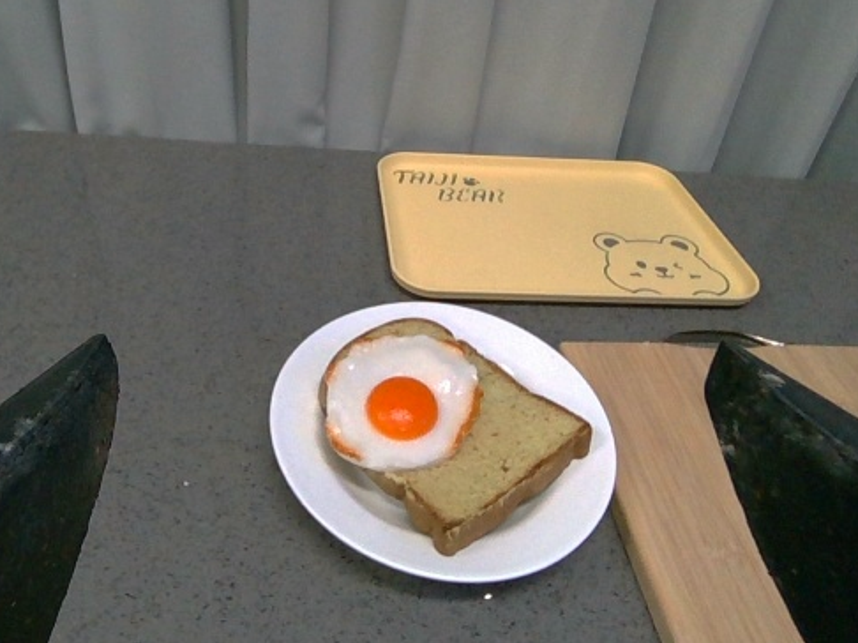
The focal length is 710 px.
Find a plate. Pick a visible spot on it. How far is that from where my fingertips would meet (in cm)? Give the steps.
Where the fingertips would meet: pixel (413, 361), depth ≈ 10.2 cm
Plate: pixel (548, 527), depth ≈ 36.3 cm
Forward = object depth - fingertip depth = 36.3 - 10.2 = 26.1 cm
Right of the fingertips ≈ 9.7 cm
Down from the fingertips ≈ 13.4 cm
Total distance = sqrt(forward^2 + right^2 + down^2) = sqrt(26.1^2 + 9.7^2 + 13.4^2) = 30.9 cm
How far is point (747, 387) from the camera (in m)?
0.089
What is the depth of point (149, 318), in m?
0.514
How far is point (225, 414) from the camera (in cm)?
44.3
